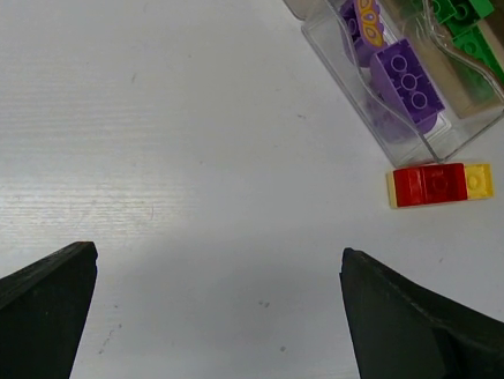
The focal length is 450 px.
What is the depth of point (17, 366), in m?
0.098
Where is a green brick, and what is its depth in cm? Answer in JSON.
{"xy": [471, 42], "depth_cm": 40.4}
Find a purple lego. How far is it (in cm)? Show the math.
Location: (401, 82)
Opposite edges: (383, 50), (428, 131)
Size in the image = sqrt((428 - 383)^2 + (131 - 50)^2) = 93 px
True size ≈ 7.4 cm
Distance = focal length * true size / size in the image = 450 * 7.4 / 93 = 35.8 cm
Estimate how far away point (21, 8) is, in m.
0.358
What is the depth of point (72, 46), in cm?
36.2
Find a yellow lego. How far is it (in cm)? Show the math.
Location: (479, 177)
Opposite edges: (477, 164), (481, 198)
Size in the image = sqrt((481 - 477)^2 + (198 - 164)^2) = 34 px
True size ≈ 3.1 cm
Distance = focal length * true size / size in the image = 450 * 3.1 / 34 = 41.0 cm
